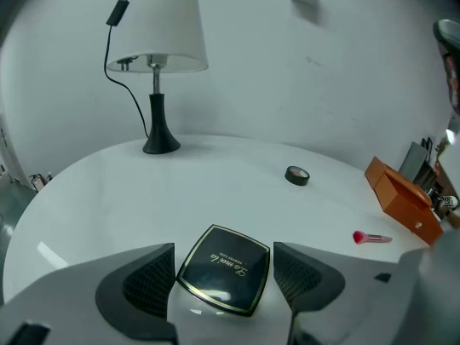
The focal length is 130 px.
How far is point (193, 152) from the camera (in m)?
0.32
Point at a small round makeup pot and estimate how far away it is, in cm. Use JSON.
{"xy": [298, 175], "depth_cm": 24.3}
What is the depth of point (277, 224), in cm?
16.4
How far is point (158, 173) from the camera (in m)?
0.23
